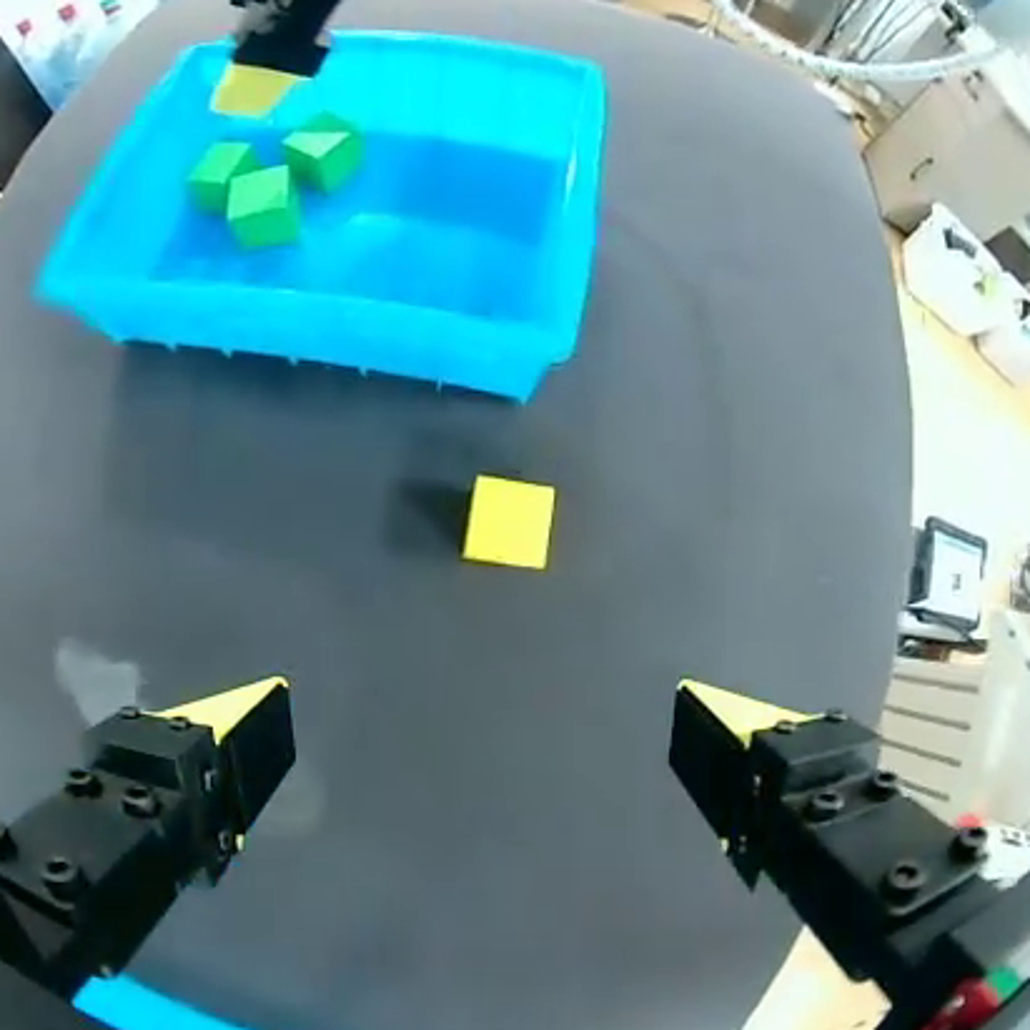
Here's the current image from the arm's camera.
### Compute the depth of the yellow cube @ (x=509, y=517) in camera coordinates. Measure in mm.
198 mm

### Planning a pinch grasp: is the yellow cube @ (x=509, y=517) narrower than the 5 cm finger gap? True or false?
True

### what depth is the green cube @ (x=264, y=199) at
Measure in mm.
204 mm

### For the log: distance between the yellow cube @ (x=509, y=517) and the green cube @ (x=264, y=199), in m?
0.185 m

